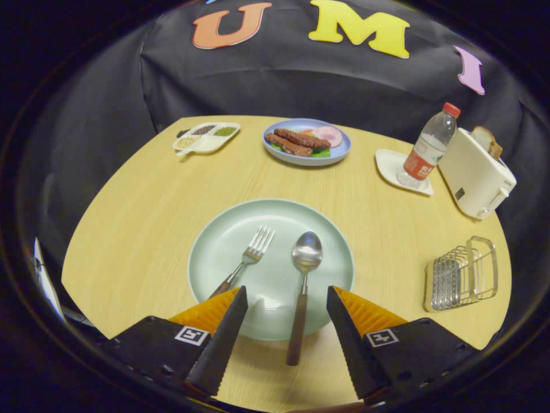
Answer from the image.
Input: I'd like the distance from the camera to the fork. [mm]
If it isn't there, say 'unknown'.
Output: 229 mm
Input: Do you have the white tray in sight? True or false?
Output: true
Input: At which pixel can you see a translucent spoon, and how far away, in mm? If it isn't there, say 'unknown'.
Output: unknown
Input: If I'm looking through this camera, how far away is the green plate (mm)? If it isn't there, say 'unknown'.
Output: 230 mm
